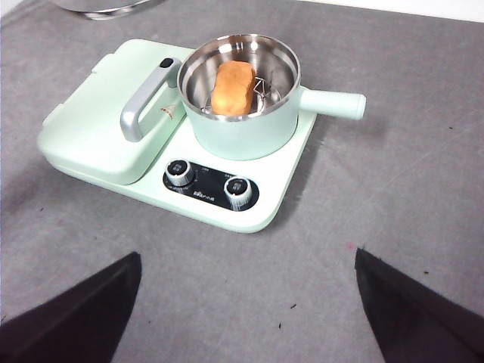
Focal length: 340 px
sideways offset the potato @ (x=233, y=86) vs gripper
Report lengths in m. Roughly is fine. 0.02 meters left, roughly.
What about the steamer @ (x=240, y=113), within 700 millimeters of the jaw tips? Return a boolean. true
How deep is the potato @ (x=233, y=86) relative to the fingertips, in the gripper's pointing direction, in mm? About 331 millimeters along the axis.
